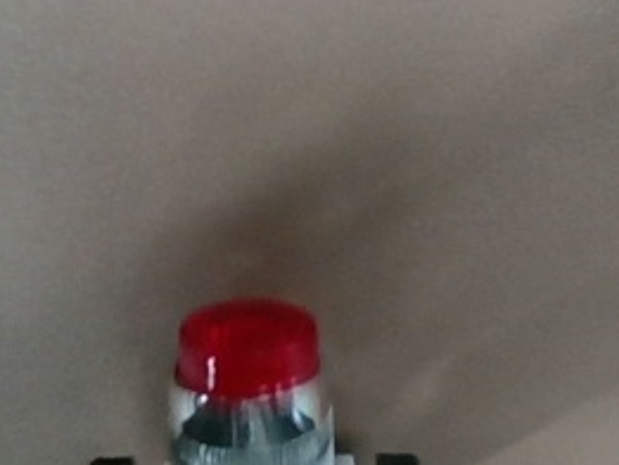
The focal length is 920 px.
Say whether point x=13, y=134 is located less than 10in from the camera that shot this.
yes
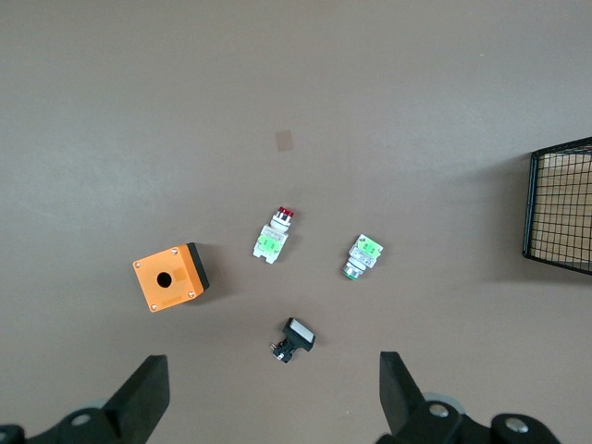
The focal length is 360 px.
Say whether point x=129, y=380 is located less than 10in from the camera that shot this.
yes
